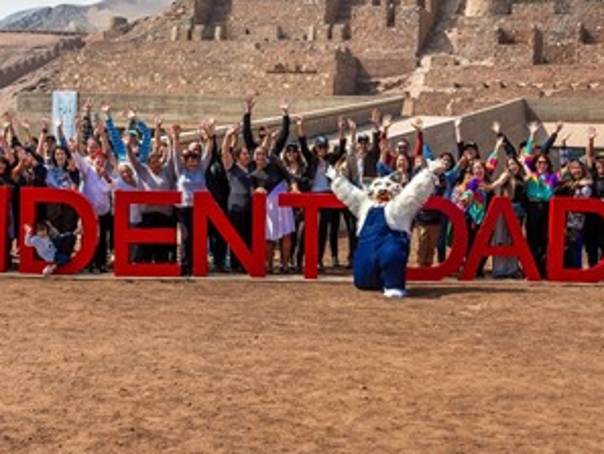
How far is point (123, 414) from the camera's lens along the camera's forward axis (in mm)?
6513

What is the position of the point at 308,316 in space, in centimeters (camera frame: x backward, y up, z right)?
(-950, -88, 7)

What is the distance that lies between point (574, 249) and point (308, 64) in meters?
33.8

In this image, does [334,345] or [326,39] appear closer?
[334,345]

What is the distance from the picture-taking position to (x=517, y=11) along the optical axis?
184 feet

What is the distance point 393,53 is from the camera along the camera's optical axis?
5109 centimetres

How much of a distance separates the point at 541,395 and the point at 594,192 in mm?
5733

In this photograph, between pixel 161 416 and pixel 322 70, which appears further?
pixel 322 70

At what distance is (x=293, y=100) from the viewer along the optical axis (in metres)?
40.8

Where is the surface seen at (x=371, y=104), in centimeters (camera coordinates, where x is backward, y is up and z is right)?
(-3331, 423, 241)

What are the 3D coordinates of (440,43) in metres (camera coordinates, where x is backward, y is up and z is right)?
(-54.86, 10.53, 7.95)

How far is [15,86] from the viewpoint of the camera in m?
64.6

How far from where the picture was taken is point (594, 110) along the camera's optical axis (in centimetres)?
3228

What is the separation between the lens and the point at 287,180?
1255 centimetres

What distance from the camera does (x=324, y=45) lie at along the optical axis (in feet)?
167

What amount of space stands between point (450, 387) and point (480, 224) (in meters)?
5.02

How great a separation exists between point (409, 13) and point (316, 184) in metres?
42.5

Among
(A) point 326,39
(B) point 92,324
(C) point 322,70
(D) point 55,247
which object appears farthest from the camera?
(A) point 326,39

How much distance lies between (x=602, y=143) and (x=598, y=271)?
20.3m

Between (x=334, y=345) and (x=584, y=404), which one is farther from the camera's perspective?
(x=334, y=345)

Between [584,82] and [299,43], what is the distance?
656 inches

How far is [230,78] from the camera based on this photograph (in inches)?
1833

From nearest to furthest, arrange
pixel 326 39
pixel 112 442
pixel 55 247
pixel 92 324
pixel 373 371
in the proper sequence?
pixel 112 442
pixel 373 371
pixel 92 324
pixel 55 247
pixel 326 39
